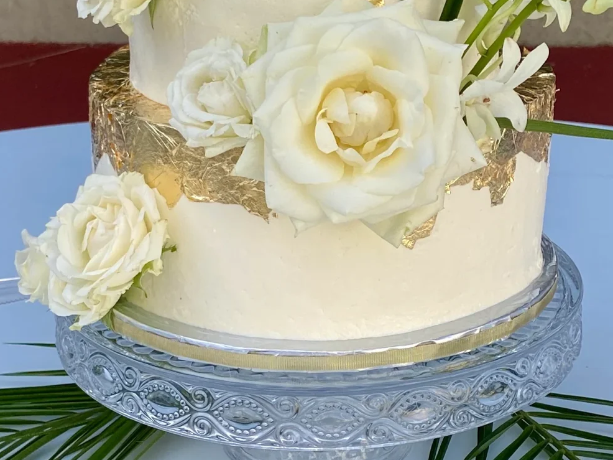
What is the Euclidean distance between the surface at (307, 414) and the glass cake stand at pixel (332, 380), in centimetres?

They're about 2 centimetres apart.

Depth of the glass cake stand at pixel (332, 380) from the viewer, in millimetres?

About 903 millimetres from the camera.

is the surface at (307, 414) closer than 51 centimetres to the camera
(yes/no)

No.

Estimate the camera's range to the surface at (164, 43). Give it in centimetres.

Estimated at 96 centimetres.

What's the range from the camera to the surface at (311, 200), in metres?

The surface at (311, 200) sits about 0.82 metres away.

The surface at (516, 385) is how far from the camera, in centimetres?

92 centimetres, roughly.

